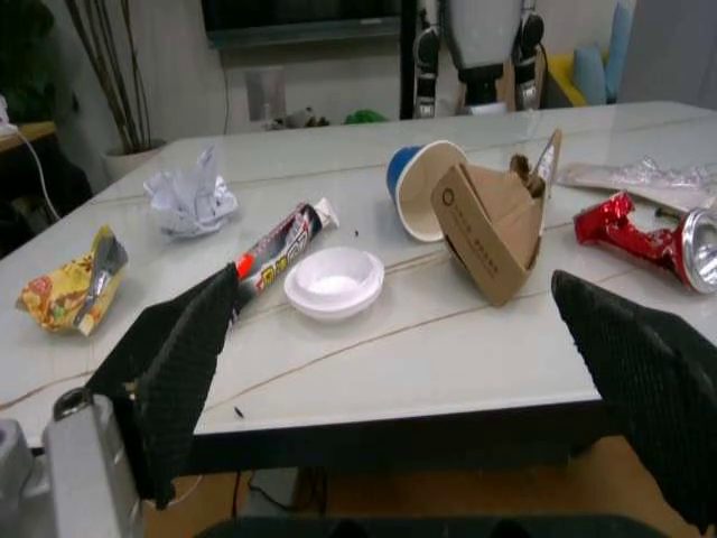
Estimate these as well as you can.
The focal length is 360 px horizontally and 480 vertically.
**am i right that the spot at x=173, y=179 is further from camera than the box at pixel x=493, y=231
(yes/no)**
yes

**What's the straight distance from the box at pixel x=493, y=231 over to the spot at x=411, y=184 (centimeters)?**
12.5

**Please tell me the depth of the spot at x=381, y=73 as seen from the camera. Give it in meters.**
2.516

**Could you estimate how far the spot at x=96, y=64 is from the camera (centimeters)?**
209.7

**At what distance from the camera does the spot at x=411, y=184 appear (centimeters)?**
41.1

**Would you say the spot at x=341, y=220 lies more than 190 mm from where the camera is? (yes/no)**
yes

